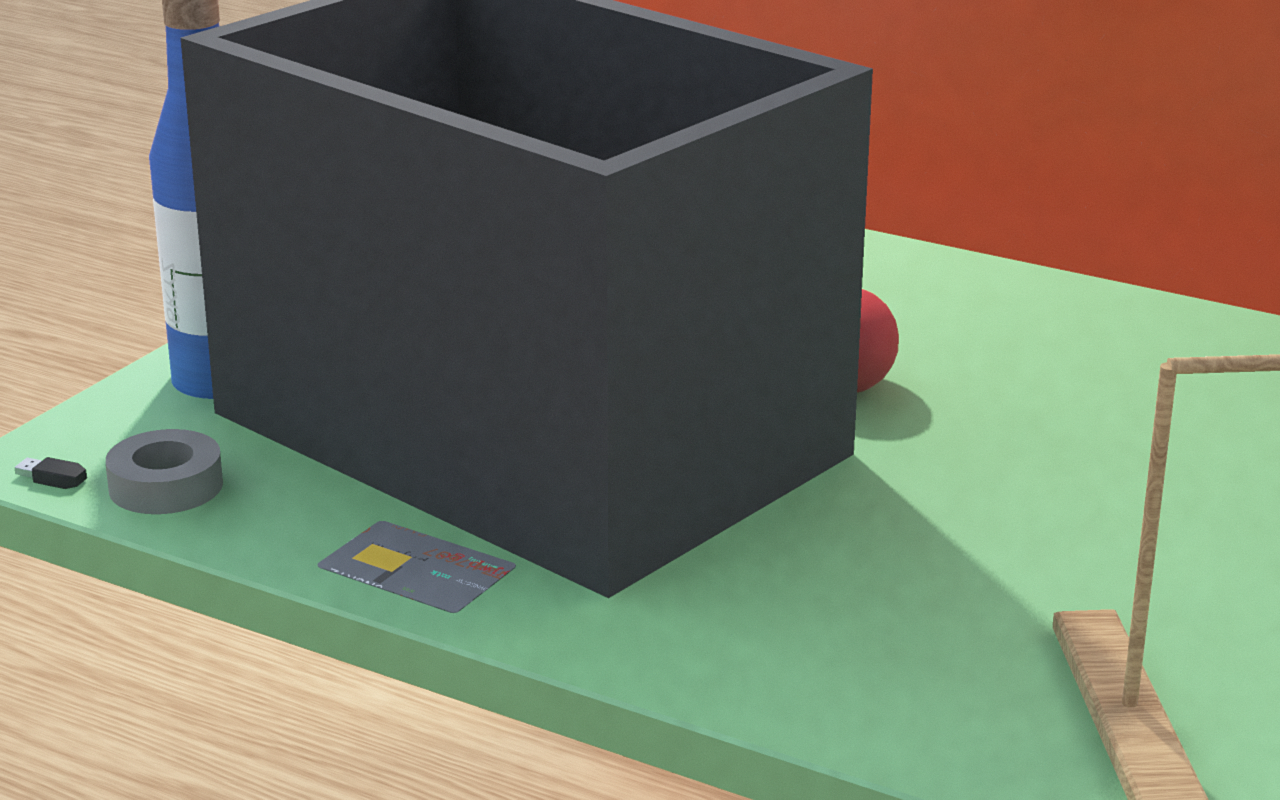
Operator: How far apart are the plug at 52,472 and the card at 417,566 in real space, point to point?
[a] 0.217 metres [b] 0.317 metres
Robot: a
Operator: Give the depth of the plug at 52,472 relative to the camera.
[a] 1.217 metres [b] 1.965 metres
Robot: a
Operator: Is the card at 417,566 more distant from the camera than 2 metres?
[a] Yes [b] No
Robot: b
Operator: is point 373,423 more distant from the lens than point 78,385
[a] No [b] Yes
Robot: a
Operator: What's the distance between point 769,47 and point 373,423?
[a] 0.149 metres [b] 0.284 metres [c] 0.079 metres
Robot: b
